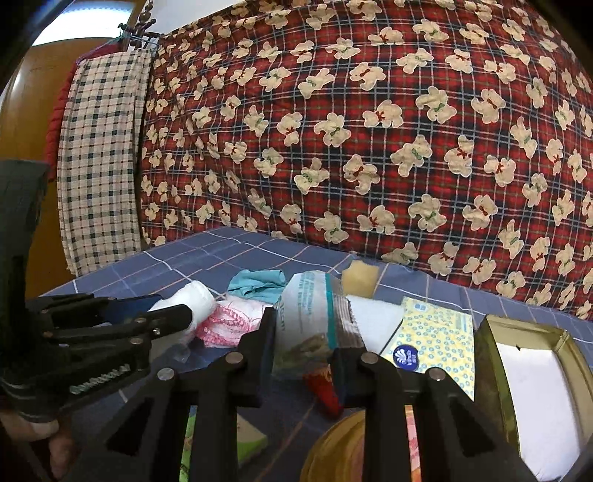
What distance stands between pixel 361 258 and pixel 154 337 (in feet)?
1.357

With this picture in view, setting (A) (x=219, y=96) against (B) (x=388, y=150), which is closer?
(B) (x=388, y=150)

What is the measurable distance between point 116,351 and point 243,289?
0.189 m

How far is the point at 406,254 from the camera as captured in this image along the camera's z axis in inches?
16.54

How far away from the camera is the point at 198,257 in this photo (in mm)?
414

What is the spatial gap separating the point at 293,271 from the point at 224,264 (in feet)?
0.412

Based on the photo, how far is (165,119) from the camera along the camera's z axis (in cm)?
62.2

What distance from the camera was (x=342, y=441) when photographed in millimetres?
94

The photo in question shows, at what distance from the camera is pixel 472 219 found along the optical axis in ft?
1.079

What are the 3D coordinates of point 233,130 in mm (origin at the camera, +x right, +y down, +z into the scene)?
(-162, -309, 487)

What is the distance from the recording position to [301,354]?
95 millimetres

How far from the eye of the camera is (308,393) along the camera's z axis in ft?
0.569

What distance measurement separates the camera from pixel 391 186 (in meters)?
0.381

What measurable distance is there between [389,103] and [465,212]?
0.243 m

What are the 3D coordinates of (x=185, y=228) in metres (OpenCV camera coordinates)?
(-0.400, -0.095, 0.725)

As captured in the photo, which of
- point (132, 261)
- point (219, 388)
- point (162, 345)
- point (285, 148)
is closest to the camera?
point (219, 388)

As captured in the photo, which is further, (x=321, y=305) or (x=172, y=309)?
(x=172, y=309)

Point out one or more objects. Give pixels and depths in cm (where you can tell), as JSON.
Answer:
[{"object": "green tissue pack", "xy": [252, 441], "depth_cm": 10.6}, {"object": "white sponge", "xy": [374, 326], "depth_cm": 15.5}, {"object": "yellow patterned tissue pack", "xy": [434, 337], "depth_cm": 16.6}, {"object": "red teddy-bear quilt", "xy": [371, 129], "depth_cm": 35.3}, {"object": "open gold tin", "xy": [493, 371]}]
